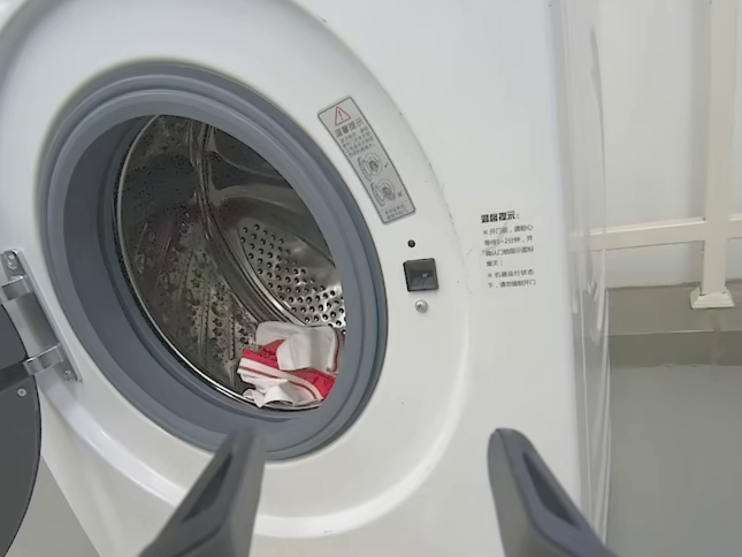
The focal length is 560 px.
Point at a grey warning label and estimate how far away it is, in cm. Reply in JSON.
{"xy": [345, 122], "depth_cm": 33.1}
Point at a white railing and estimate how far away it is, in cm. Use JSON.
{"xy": [724, 226], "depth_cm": 88.9}
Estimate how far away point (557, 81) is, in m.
0.274
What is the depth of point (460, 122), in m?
0.294
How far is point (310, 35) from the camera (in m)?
0.312
